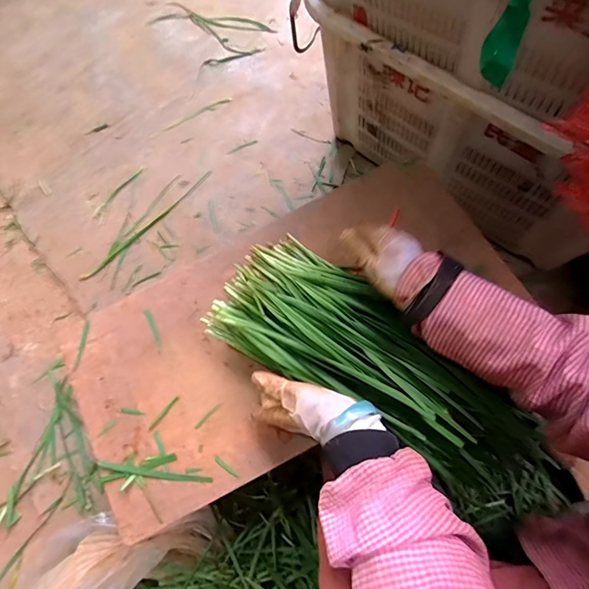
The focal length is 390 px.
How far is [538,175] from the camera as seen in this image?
0.58 meters

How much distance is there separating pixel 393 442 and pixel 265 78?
3.041 ft

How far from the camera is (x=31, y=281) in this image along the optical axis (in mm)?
868

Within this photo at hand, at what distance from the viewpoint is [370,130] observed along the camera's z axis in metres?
0.77

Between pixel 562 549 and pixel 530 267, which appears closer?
pixel 562 549

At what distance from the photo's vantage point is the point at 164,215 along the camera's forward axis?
0.90 metres

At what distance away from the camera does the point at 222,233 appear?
0.88 m

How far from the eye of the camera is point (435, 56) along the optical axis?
0.54m

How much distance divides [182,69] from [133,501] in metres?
0.97

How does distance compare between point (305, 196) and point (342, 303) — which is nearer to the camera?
point (342, 303)

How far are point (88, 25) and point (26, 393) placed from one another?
941 millimetres

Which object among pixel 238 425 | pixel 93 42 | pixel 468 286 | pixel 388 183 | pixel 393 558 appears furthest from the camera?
pixel 93 42

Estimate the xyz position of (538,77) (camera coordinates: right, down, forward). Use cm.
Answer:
(29.2, -25.9, 46.9)

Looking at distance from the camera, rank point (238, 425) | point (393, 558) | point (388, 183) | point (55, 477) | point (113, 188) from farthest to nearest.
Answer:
point (113, 188), point (55, 477), point (388, 183), point (238, 425), point (393, 558)

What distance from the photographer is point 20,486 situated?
28.34 inches

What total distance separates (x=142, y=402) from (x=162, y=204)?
544mm

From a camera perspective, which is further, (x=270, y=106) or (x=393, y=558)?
(x=270, y=106)

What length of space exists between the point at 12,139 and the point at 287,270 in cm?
92.4

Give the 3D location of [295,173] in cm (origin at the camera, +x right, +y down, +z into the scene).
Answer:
(0.3, -28.0, 90.5)

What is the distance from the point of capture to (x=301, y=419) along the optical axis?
37.0 centimetres

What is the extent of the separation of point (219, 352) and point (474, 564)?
34.8 centimetres

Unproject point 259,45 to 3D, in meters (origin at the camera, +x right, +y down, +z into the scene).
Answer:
(-0.090, -0.632, 0.992)

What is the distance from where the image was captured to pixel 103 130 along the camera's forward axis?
3.168ft
